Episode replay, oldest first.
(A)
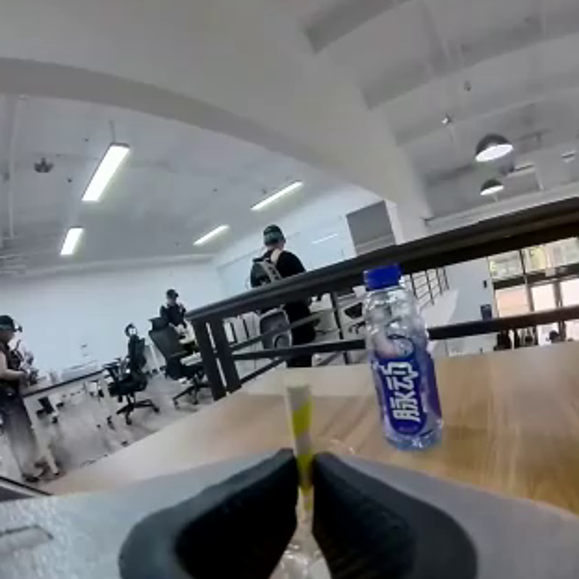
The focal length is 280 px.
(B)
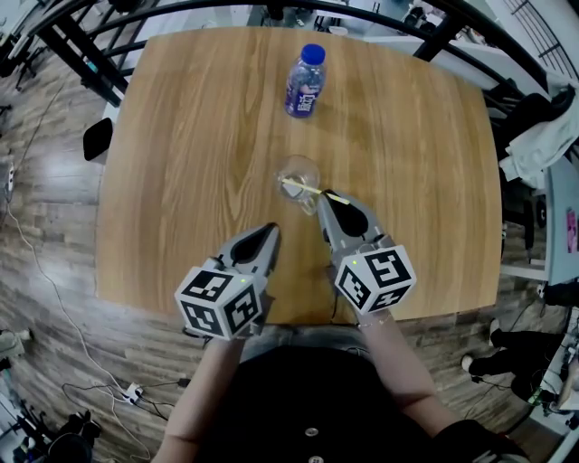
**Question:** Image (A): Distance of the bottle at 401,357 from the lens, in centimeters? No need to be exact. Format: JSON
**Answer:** {"result_cm": 28}

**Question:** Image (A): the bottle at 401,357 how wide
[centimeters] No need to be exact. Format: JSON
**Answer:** {"result_cm": 7}

